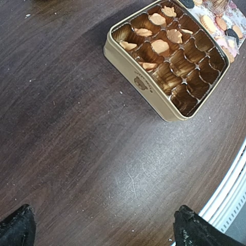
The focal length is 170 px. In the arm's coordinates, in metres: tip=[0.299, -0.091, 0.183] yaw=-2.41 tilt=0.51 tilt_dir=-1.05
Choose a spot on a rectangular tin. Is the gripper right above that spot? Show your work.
Rectangular tin: at (139, 78)
Spot straight below the gripper: (91, 169)
Gap right in the picture ≈ 0.070 m
Gap up in the picture ≈ 0.143 m
Picture right, in the arm's axes = (cos(yaw), sin(yaw)) = (cos(-2.41), sin(-2.41)) = (-0.744, -0.668)
Picture up, in the arm's axes = (-sin(yaw), cos(yaw)) = (0.668, -0.744)
Move = gap right · picture right + gap up · picture up = 0.070 · (-0.744, -0.668) + 0.143 · (0.668, -0.744) = (0.043, -0.153) m
Goal = tip + move = (0.299, -0.091) + (0.043, -0.153) = (0.342, -0.244) m
Distance to move = √(0.043² + (-0.153)²) = 0.159 m
Lined up (within 0.02 m)? 0.159 ≥ 0.02, so no
